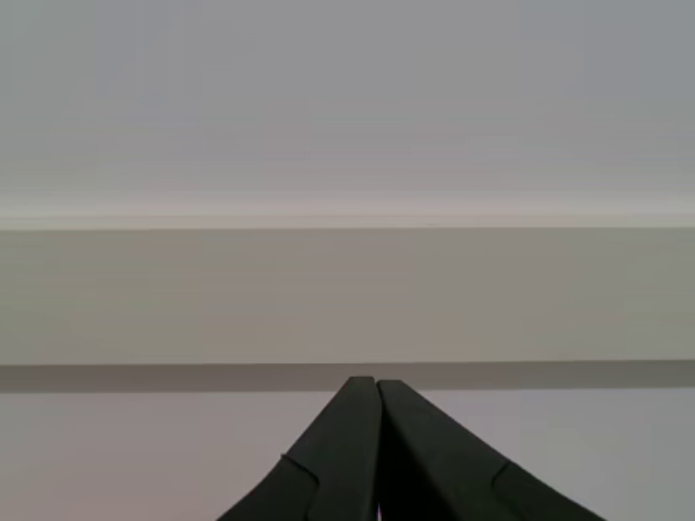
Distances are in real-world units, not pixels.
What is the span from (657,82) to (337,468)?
0.462 meters

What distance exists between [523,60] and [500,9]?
37mm

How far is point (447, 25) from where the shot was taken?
0.438 m

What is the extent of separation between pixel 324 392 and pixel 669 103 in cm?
31.0

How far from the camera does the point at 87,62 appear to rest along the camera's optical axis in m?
0.435

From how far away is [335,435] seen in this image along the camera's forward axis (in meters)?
0.079

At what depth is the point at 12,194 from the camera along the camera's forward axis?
45.5 centimetres

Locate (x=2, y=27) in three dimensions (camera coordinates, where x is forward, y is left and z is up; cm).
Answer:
(42.6, 23.2, 15.7)

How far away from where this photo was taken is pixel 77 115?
17.48 inches

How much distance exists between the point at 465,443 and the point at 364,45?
1.303 feet

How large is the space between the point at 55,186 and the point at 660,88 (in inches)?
16.95

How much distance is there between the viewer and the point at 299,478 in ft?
0.221

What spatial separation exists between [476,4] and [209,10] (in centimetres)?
17.7

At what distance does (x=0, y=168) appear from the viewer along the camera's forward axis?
1.478ft

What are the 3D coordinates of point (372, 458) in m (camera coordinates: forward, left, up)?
(0.074, -0.003, -0.023)

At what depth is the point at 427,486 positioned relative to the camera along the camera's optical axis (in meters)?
0.071

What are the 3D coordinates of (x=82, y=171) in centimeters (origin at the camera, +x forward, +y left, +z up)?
(45.4, 19.0, 6.3)

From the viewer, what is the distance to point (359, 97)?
1.471 ft
